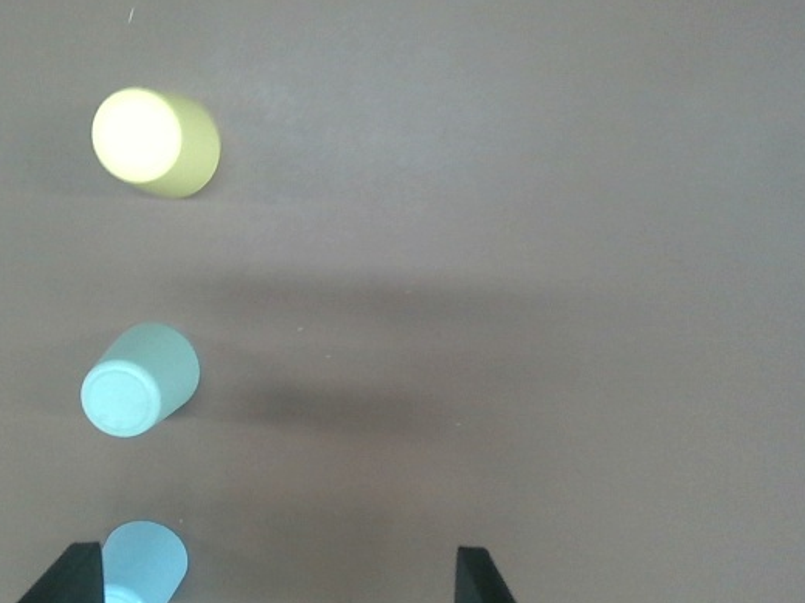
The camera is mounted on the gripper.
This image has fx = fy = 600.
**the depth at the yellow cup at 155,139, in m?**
0.368 meters

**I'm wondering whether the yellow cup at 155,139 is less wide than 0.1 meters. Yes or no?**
Yes

